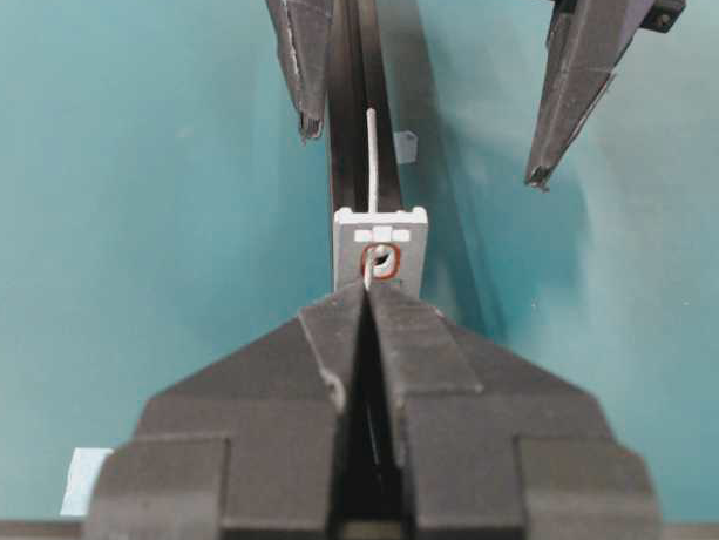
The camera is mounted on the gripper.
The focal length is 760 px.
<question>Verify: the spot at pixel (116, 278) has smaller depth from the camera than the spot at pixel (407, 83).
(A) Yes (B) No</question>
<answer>A</answer>
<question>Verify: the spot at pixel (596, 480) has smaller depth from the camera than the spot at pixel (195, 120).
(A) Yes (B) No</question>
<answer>A</answer>
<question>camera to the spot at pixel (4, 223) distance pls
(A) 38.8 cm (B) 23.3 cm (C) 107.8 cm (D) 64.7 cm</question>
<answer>B</answer>
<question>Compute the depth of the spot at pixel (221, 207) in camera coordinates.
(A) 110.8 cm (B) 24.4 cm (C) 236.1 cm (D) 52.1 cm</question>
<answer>B</answer>
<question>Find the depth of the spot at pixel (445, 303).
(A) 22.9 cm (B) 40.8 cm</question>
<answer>A</answer>
